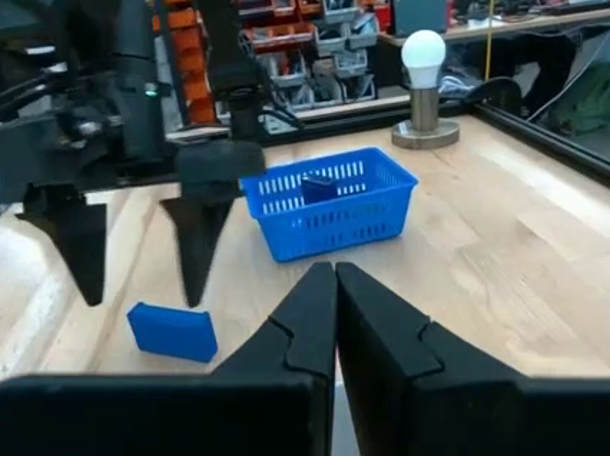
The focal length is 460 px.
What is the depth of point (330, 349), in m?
0.06
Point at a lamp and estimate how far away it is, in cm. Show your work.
Pixel: (423, 132)
Edge pixels: (425, 30), (425, 149)
Size in the image = 149 - 30 = 119 px
Actual size ≈ 16.1 cm
Depth = focal length × actual size / size in the image = 460 × 16.1 / 119 = 62.2 cm
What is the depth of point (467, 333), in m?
0.32
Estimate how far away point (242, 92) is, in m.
0.73
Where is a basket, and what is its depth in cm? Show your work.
Pixel: (308, 229)
Edge pixels: (257, 219), (415, 183)
Size in the image = √((415 - 257)² + (219 - 183)²) = 162 px
Actual size ≈ 14.7 cm
Depth = focal length × actual size / size in the image = 460 × 14.7 / 162 = 41.7 cm
